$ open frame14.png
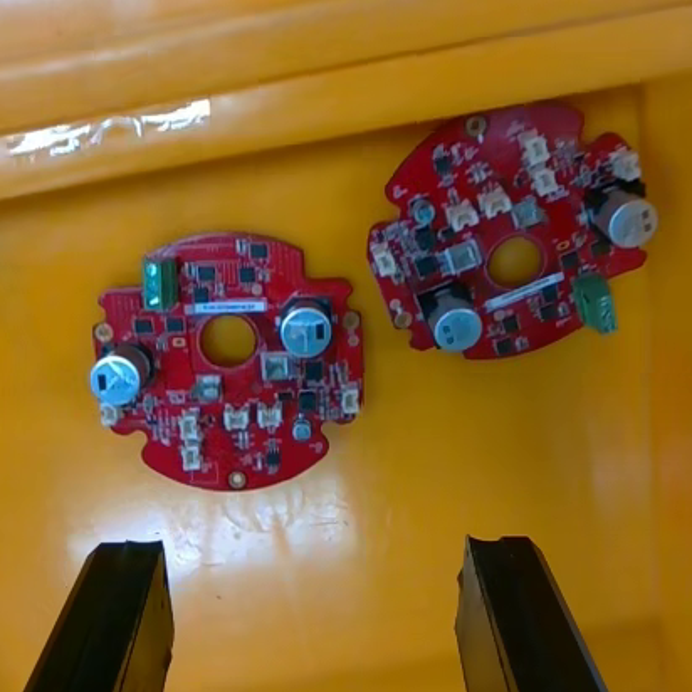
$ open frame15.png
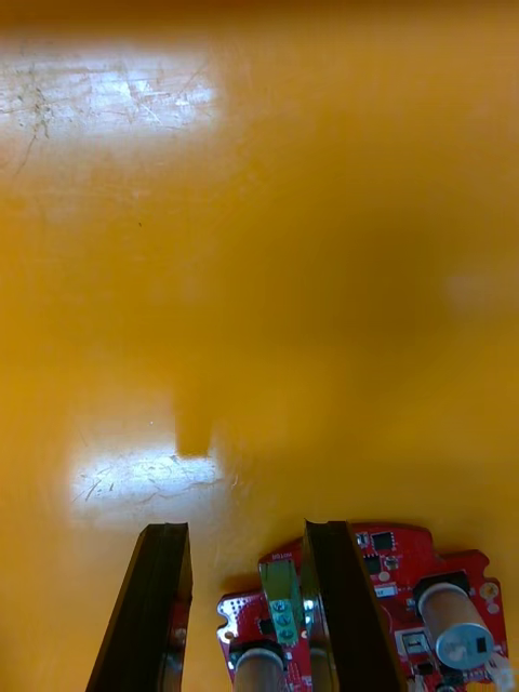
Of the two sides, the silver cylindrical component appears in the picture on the right.
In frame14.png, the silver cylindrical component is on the right.
